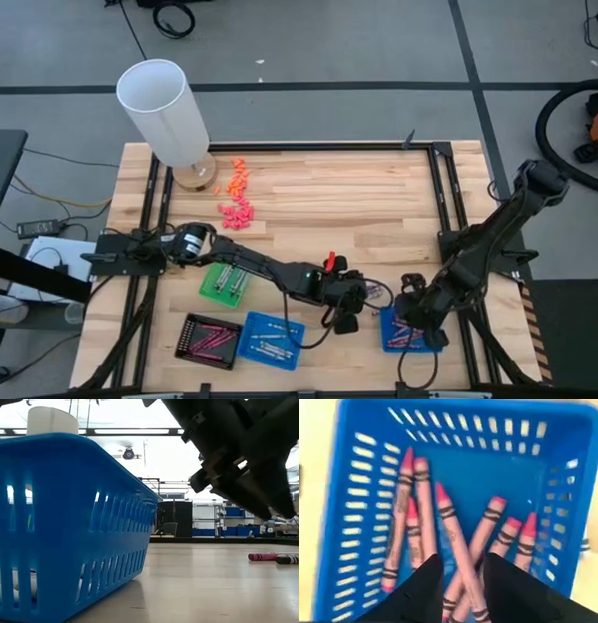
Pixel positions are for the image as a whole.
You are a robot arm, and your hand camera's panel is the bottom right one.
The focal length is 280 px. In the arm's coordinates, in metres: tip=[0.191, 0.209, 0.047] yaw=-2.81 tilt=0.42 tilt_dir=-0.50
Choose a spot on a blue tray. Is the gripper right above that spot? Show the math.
Blue tray: pixel (361, 488)
Going straight down, the gripper lands at: (485, 542)
Offset right in the picture ≈ -0.064 m
Offset up in the picture ≈ 0.030 m
Picture right, in the arm's axes = (cos(yaw), sin(yaw)) = (cos(-2.81), sin(-2.81)) = (-0.946, -0.326)
Picture up, in the arm's axes = (-sin(yaw), cos(yaw)) = (0.326, -0.946)
Move = offset right × picture right + offset up × picture up = -0.064 × (-0.946, -0.326) + 0.030 × (0.326, -0.946) = (0.070, -0.008) m
Goal = tip + move = (0.191, 0.209) + (0.070, -0.008) = (0.261, 0.201) m
Length of the move = √(0.070² + (-0.008)²) = 0.070 m
Lined up (within 0.02 m)? 0.070 ≥ 0.02, so no
